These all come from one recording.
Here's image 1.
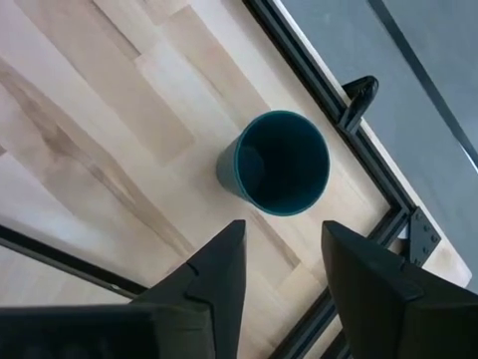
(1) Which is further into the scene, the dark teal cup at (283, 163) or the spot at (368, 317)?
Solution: The dark teal cup at (283, 163).
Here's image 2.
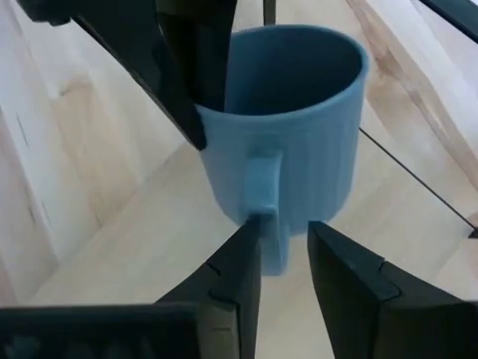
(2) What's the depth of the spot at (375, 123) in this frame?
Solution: 28.2 centimetres.
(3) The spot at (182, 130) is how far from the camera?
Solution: 13.1 centimetres.
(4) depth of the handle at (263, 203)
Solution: 10.7 centimetres.
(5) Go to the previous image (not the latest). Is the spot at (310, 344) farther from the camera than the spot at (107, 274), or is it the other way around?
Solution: The spot at (310, 344).
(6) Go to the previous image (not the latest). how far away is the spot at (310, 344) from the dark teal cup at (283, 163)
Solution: 20.4 centimetres.
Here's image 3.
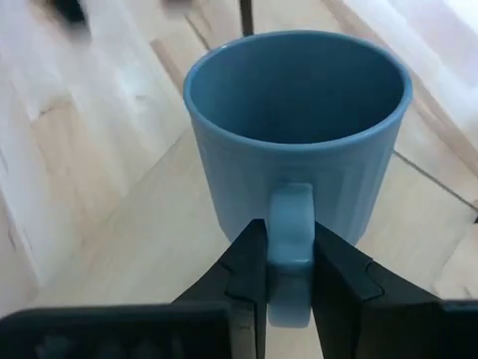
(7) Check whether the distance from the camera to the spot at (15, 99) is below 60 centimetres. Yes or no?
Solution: Yes.
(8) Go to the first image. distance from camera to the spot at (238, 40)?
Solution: 35.6 centimetres.
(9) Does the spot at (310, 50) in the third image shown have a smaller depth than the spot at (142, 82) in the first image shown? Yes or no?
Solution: Yes.
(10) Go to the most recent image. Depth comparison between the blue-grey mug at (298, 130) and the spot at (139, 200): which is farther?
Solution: The spot at (139, 200).
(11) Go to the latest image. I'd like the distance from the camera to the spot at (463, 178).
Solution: 25.4 centimetres.
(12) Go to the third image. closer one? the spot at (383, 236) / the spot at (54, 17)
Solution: The spot at (383, 236).
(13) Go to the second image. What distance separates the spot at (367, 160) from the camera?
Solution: 23.3 centimetres.
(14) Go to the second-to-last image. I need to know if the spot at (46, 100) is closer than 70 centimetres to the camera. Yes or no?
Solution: Yes.
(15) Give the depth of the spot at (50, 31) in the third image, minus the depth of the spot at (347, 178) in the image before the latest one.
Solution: 18.1 centimetres.
